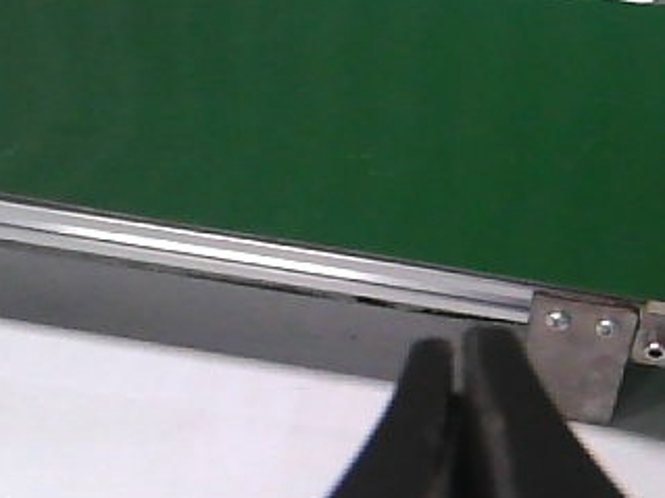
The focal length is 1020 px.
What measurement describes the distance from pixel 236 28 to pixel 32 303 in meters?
0.128

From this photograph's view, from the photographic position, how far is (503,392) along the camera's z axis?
0.097 meters

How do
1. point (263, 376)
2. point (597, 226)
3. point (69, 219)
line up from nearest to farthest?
point (597, 226) < point (69, 219) < point (263, 376)

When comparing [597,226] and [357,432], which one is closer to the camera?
[597,226]

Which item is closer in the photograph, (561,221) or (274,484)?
(561,221)

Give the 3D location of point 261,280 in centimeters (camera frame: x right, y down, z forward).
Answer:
(-2.3, 1.0, 34.4)

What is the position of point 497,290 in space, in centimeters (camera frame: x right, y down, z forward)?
(5.2, 1.4, 32.5)

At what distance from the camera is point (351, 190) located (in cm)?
34.5

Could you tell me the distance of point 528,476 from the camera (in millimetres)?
84

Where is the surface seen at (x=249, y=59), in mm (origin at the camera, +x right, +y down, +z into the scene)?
(-31, -71, 382)

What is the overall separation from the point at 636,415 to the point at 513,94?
12.3 cm

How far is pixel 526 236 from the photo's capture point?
1.080ft

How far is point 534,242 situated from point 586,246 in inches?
0.66

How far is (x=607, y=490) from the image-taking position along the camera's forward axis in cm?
8.1

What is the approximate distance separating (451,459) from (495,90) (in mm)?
292

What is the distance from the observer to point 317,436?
14.66 inches

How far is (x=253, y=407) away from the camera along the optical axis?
1.249 feet

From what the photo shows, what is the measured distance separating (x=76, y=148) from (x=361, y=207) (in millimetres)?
100

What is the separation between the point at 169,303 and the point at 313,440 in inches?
2.85

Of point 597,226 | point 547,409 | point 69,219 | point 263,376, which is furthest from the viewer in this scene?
point 263,376

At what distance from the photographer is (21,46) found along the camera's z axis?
0.391 m

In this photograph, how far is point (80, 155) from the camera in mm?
361

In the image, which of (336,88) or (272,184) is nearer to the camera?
(272,184)
